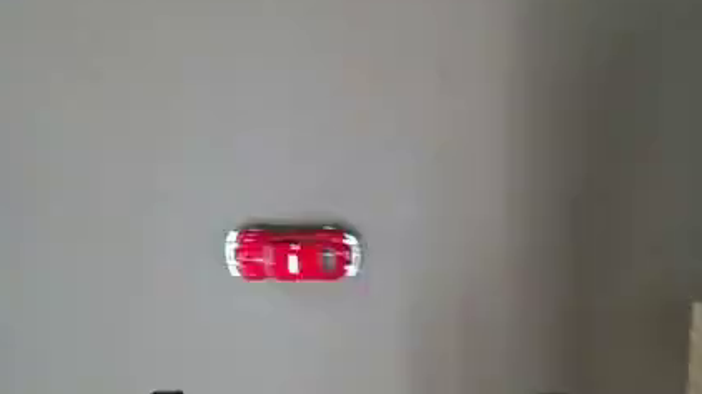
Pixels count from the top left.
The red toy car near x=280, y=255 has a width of 4.4 cm.
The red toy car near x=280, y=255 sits 56.7 cm from the camera.
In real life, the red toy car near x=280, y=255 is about 12.2 cm long.
